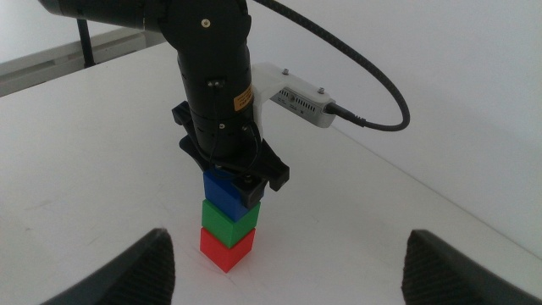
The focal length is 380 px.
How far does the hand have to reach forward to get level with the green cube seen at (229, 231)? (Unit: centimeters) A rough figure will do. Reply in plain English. The fingertips would draw even with the green cube seen at (229, 231) after a forward move of 28 cm.
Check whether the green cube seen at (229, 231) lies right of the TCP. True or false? False
